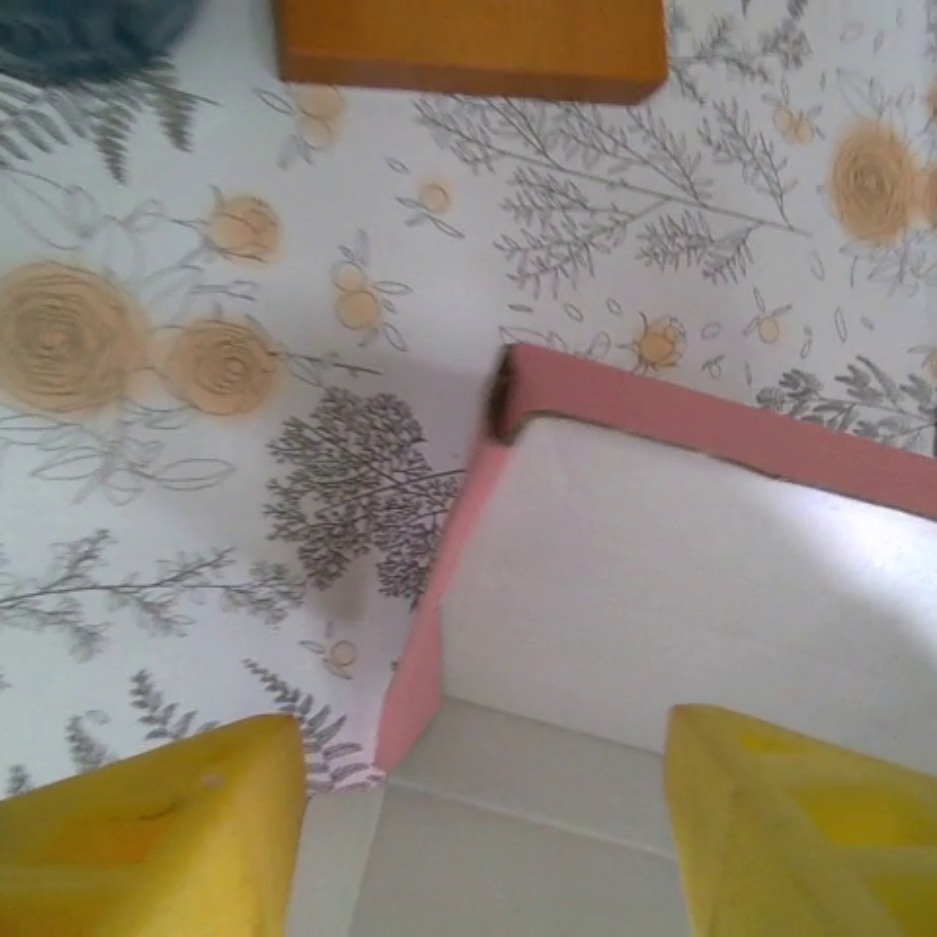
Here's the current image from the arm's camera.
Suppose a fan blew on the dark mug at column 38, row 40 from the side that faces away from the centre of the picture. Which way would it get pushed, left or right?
right
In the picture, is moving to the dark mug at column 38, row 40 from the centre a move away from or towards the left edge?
towards
